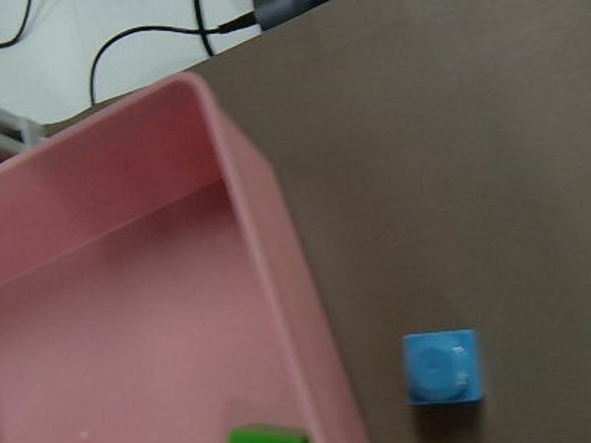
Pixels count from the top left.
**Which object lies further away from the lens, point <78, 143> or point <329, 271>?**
Point <329, 271>

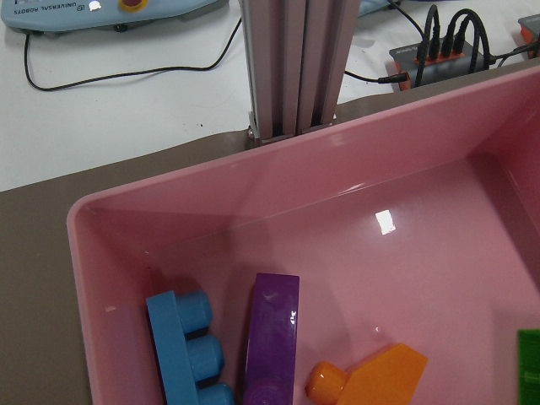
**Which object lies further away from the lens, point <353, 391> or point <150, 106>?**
Point <150, 106>

